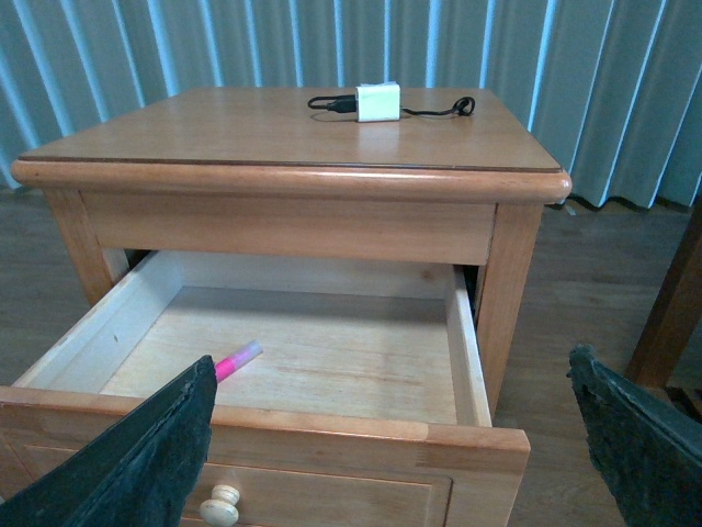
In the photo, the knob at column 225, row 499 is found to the left of the gripper.
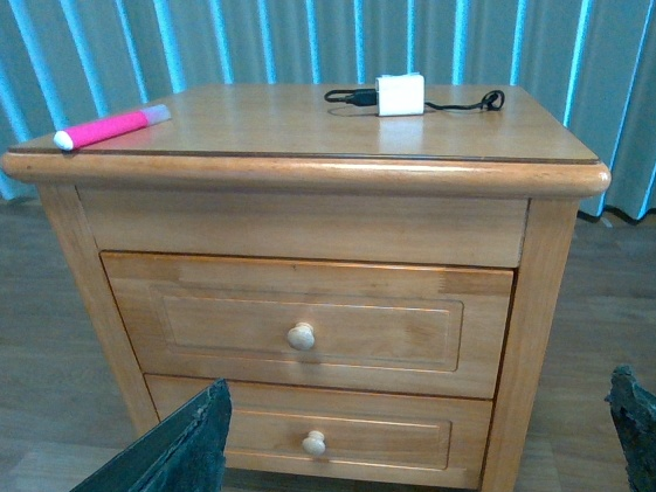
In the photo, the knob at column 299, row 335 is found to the left of the gripper.
